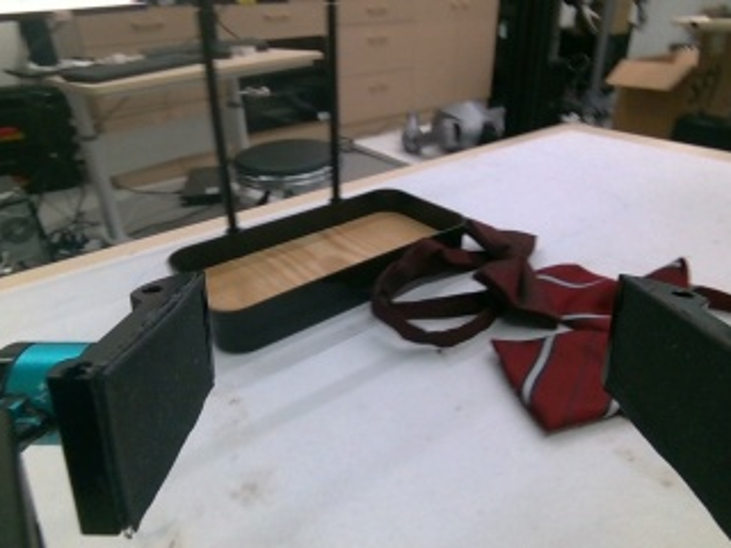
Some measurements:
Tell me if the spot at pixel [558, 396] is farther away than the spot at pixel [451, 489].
yes
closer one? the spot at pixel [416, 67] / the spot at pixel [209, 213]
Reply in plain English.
In this photo, of the spot at pixel [416, 67] and the spot at pixel [209, 213], the one closer to the camera is the spot at pixel [209, 213].
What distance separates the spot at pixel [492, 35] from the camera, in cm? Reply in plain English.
The camera depth at the spot at pixel [492, 35] is 339.1cm.
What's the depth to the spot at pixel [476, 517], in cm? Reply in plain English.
The spot at pixel [476, 517] lies at roughly 19.3cm from the camera.
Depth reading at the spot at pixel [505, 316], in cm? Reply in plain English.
The spot at pixel [505, 316] lies at roughly 30.7cm from the camera.
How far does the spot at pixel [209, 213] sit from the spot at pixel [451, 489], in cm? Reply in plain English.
The estimated distance from the spot at pixel [209, 213] to the spot at pixel [451, 489] is 204.4cm.
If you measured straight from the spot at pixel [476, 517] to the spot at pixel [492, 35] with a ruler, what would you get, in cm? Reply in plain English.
Going straight from the spot at pixel [476, 517] to the spot at pixel [492, 35] covers 372.8cm.
